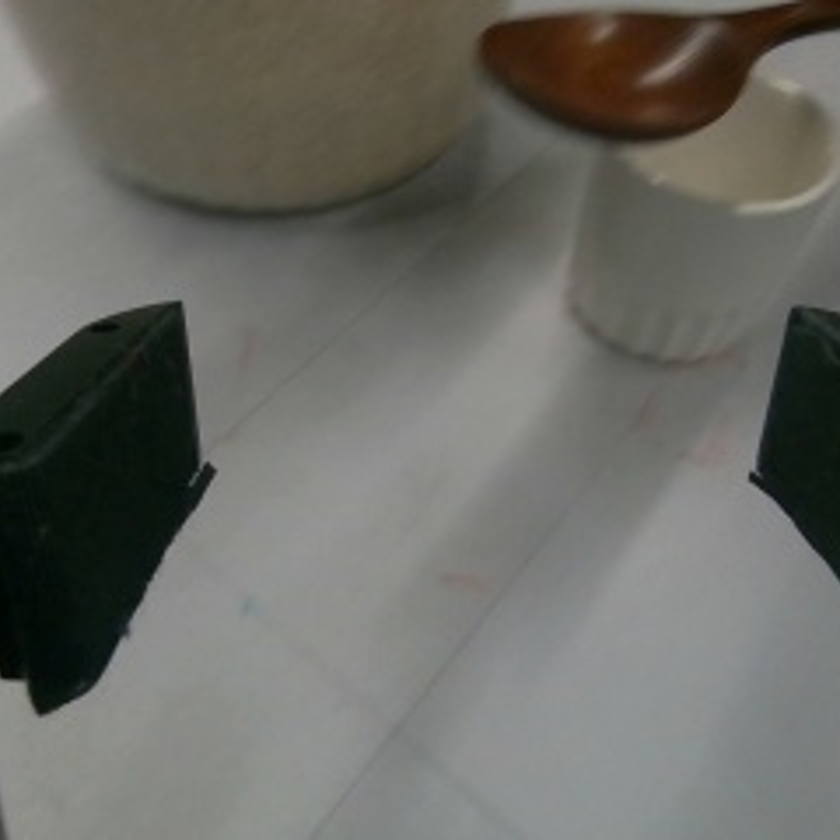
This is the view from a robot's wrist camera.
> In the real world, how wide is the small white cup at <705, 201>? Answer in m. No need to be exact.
about 0.06 m
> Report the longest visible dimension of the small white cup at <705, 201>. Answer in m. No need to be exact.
about 0.09 m
